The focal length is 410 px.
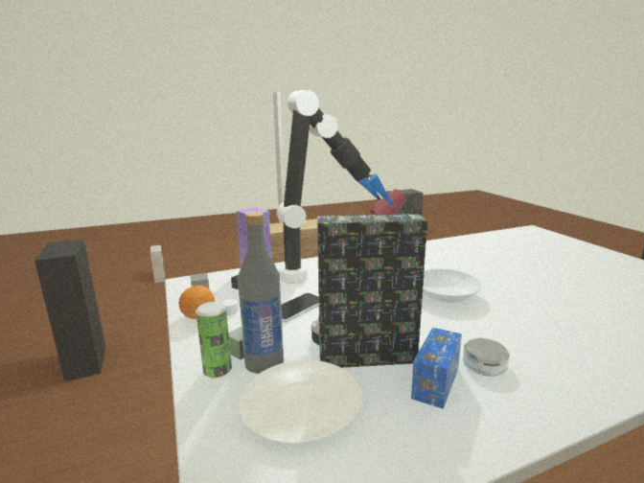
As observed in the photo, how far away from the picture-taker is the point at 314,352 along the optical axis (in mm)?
845

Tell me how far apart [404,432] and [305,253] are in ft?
6.870

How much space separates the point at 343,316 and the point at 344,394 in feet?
0.442

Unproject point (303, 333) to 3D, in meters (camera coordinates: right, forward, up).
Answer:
(-0.041, 0.915, -0.206)

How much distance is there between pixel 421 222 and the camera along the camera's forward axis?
0.706 m

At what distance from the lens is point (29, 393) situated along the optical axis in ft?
6.752

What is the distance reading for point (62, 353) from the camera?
82.39 inches

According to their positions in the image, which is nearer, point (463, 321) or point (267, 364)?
point (267, 364)

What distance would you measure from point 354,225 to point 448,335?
0.272 metres

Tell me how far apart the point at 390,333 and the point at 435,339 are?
8.5 centimetres

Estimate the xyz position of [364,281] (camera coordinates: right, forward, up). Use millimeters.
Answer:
(77, 736, -72)

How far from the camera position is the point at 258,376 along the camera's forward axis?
2.444ft

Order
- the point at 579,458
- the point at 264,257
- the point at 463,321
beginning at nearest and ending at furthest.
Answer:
the point at 264,257 < the point at 463,321 < the point at 579,458

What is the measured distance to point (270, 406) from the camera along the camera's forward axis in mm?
689

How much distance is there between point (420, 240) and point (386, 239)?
60 millimetres

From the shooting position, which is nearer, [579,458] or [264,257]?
[264,257]

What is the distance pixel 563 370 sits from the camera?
0.761m

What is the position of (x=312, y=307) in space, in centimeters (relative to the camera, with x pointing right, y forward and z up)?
(-2.2, 102.3, -16.4)

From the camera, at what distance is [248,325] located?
75.5 cm

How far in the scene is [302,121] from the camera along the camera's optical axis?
3.500 ft

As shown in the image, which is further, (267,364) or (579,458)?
(579,458)

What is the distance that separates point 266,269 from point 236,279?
0.430 meters

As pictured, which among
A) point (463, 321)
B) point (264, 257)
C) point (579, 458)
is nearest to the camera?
point (264, 257)
